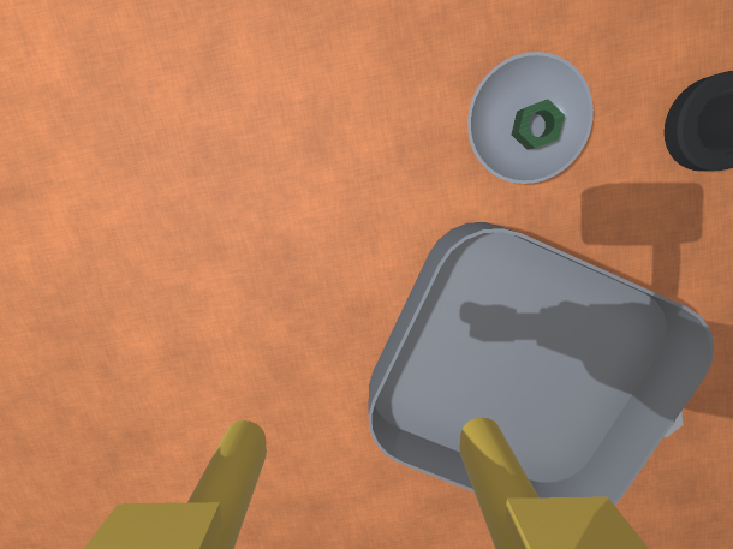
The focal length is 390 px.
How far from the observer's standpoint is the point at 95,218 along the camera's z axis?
41.5 cm

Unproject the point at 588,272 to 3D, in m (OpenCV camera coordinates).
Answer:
(0.238, -0.002, 0.419)

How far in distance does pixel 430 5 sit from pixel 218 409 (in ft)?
1.607

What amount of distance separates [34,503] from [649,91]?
859mm

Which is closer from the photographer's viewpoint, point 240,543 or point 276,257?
point 276,257

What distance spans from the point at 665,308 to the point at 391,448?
33.0 centimetres

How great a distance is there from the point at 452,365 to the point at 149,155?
398mm

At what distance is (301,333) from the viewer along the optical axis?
0.443m

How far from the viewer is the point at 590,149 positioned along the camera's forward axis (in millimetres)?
393

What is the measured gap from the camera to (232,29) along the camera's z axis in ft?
1.218

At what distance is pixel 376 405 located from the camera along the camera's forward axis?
45.9 cm

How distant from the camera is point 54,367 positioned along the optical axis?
0.456m

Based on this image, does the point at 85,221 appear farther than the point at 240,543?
No

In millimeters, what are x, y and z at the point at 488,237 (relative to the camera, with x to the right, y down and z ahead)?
(129, -39, 412)

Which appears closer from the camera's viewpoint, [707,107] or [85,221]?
[707,107]

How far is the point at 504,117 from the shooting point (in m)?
0.383

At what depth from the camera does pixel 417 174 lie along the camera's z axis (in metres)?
0.401
